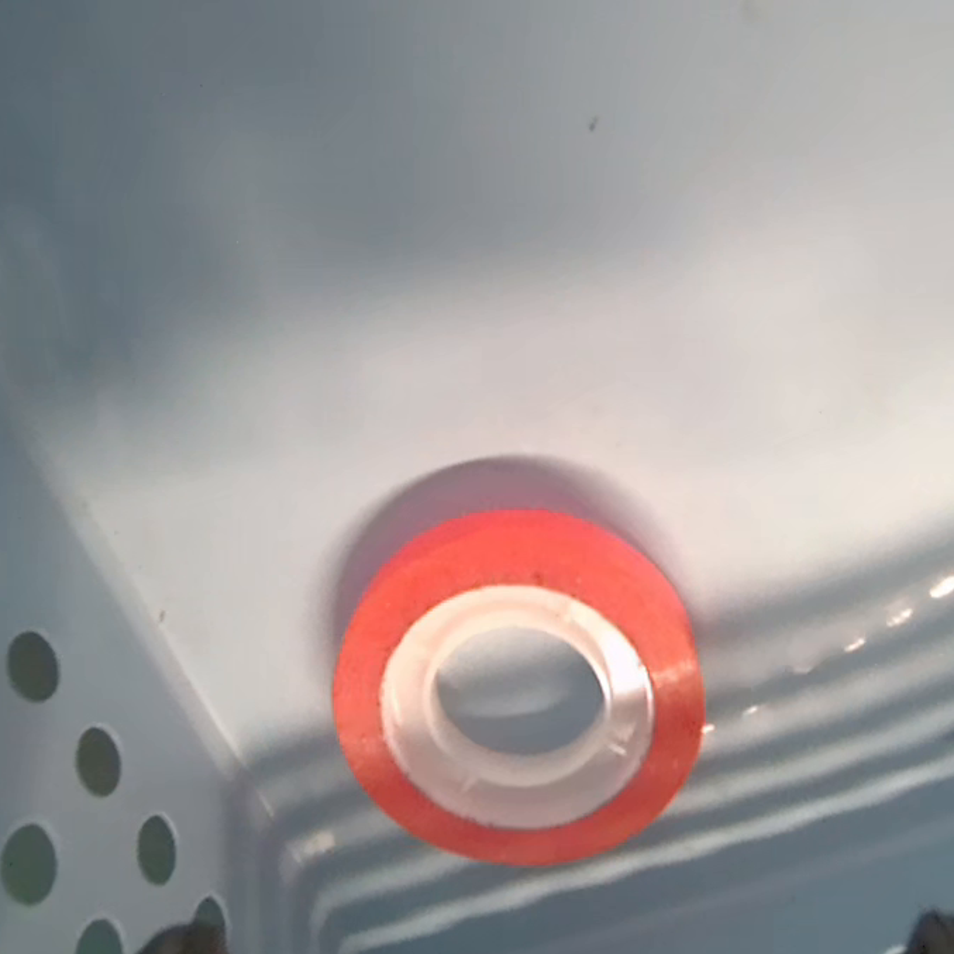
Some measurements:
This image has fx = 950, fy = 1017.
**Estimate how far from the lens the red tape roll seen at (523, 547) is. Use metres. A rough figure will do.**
about 0.13 metres

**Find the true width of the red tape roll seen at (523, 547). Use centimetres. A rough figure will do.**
about 5 centimetres

